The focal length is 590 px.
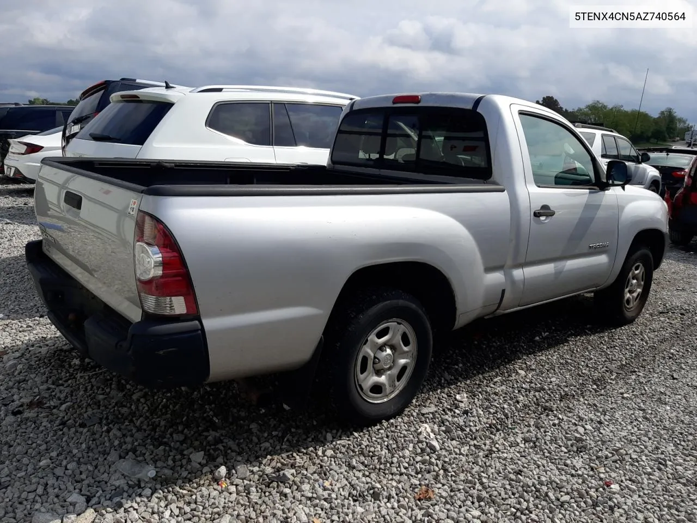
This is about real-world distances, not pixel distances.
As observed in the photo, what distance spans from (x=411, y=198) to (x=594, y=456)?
1.70m

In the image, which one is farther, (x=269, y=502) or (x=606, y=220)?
(x=606, y=220)

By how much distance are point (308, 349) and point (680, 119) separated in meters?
70.0

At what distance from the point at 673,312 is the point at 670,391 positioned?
205 cm

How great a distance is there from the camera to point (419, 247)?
10.2ft

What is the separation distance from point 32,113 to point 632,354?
14006 millimetres

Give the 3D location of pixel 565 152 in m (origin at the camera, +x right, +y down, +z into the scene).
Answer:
(1.62, -0.81, 4.37)

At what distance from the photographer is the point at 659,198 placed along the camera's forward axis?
526cm

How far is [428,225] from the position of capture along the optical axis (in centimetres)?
317

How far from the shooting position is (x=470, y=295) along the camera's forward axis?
11.5 ft

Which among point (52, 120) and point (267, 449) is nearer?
point (267, 449)

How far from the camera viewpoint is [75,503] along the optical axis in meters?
2.58

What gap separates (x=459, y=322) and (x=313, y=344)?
3.71 ft

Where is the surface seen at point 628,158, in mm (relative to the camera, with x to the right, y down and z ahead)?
(6033, -2215, 12664)

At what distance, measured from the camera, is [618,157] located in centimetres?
1217

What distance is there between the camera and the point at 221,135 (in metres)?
6.04

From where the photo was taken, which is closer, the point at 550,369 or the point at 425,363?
the point at 425,363

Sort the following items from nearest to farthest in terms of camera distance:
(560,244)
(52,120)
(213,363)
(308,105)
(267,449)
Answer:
(213,363) → (267,449) → (560,244) → (308,105) → (52,120)

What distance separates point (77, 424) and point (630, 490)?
2876 millimetres

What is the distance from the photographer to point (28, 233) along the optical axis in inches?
308

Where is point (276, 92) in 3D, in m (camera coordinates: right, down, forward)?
(-0.81, -1.91, 6.64)

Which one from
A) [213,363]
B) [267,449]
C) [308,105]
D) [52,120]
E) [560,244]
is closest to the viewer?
[213,363]

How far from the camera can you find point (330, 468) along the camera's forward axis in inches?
115
